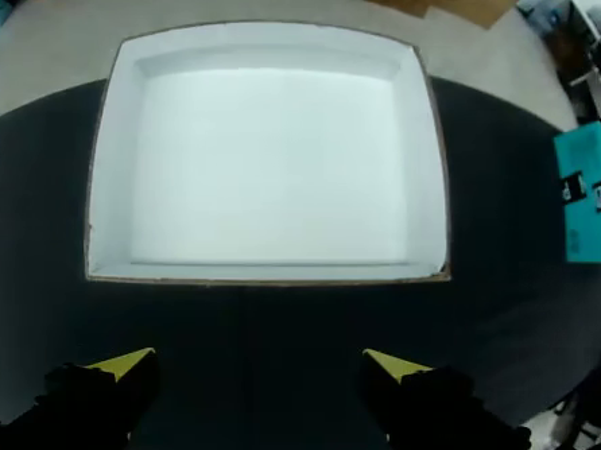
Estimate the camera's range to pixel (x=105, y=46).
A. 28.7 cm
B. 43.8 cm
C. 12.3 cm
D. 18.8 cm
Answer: B. 43.8 cm
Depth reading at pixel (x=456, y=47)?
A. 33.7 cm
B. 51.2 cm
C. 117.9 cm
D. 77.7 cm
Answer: B. 51.2 cm
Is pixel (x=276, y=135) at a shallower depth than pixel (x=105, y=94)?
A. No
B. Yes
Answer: A. No
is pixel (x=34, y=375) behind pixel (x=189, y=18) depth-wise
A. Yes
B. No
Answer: B. No
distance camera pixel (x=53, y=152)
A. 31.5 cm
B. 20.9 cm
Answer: A. 31.5 cm
